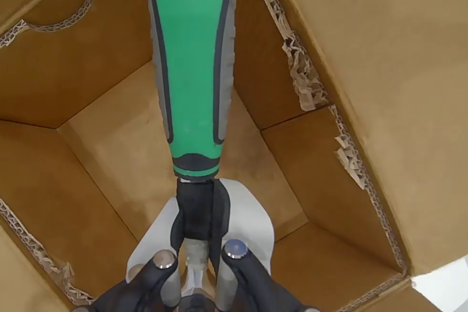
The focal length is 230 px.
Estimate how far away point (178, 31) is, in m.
0.07
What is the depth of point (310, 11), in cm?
13.7
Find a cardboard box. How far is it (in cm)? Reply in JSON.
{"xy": [373, 116], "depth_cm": 14.8}
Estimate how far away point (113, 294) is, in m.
0.07
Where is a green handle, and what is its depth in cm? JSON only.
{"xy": [191, 21], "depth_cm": 6.7}
